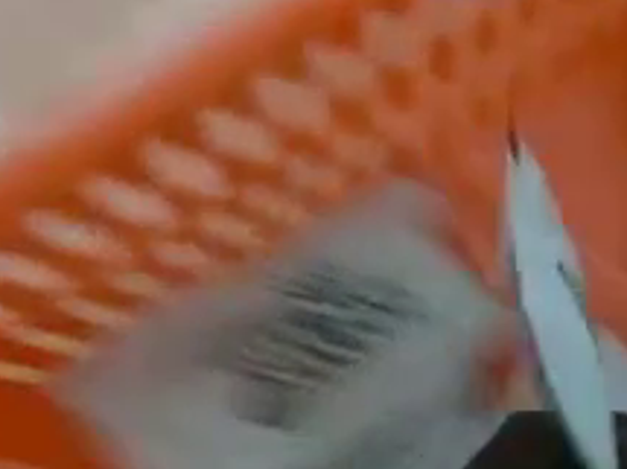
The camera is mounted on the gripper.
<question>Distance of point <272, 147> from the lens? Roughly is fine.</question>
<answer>12 cm.</answer>
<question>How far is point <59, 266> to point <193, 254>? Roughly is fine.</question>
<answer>2 cm.</answer>
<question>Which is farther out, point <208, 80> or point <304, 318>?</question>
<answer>Point <304, 318>.</answer>
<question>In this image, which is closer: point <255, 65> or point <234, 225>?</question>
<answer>Point <255, 65>.</answer>
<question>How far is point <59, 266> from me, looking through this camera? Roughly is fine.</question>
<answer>12 cm.</answer>
